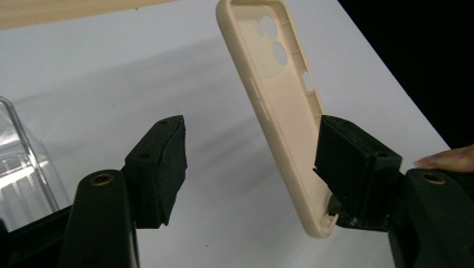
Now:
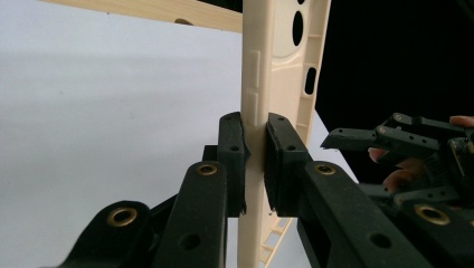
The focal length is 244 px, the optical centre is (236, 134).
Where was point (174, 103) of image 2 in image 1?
[216, 88]
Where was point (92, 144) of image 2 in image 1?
hidden
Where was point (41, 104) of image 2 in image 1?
[103, 120]
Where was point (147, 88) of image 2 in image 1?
[187, 80]
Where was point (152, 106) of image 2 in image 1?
[195, 97]
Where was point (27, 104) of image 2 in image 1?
[92, 123]
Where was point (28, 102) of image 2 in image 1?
[93, 121]
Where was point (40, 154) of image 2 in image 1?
[113, 165]
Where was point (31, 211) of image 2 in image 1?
hidden
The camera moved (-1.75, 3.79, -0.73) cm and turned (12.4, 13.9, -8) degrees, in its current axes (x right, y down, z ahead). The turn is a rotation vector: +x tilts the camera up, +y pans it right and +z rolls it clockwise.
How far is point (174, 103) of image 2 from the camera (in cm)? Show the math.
In image 1: (216, 88)
Lens distortion: small
Corrected for the turn = (216, 88) rotated by (-12.4, -13.9, 8) degrees = (158, 134)
Shift in y = 134 − 103 = 31 px
Pixels from centre = 134 − 134 = 0 px
Depth = (focal length × move down − pixels from centre × move ahead) ÷ shift = (244 × 3.79 − 0 × (-0.73)) ÷ 31 = (924.76 − 0) ÷ 31 = 924.76 ÷ 31 = 29.8 cm
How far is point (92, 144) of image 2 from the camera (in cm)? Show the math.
In image 1: hidden, so can't triangulate
Estimated depth ≈ 21.8 cm
